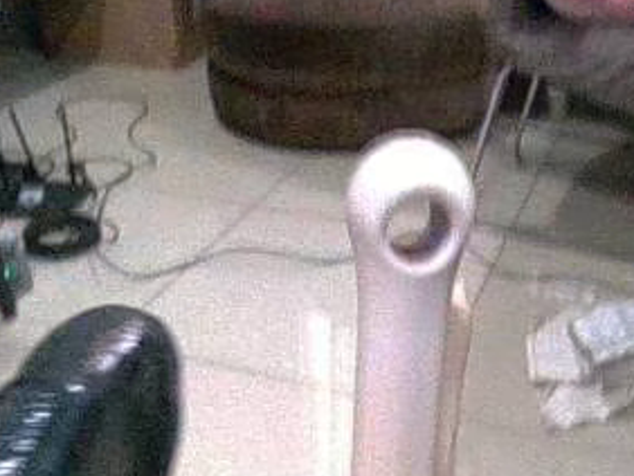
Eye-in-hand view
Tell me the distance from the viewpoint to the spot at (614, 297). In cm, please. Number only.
148.3

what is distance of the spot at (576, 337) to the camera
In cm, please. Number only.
131.3

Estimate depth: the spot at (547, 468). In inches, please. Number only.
45.5

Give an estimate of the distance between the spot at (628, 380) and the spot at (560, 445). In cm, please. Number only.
14.3

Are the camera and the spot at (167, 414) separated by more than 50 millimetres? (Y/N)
Y

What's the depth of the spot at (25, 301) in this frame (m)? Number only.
1.554

